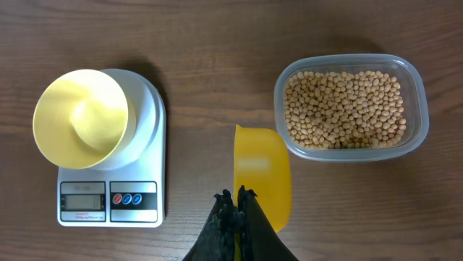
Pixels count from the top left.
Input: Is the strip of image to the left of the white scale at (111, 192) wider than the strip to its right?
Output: No
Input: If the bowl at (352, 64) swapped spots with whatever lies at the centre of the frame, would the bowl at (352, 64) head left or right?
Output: Left
